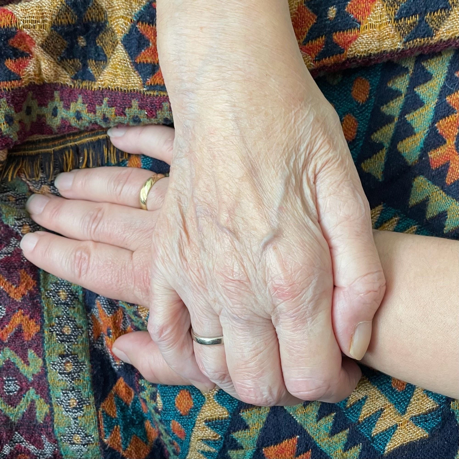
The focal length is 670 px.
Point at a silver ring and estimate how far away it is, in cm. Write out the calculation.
Pixel: (207, 339)
Edges: (191, 337), (222, 342)
Size in pixels = √((222 − 191)² + (342 − 337)²) = 31 px
Actual size ≈ 1.7 cm
Distance from the camera = focal length × actual size / size in pixels = 670 × 1.7 / 31 = 36.7 cm
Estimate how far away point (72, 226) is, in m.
0.442
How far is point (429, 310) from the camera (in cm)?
33.3
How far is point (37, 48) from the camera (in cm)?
38.5
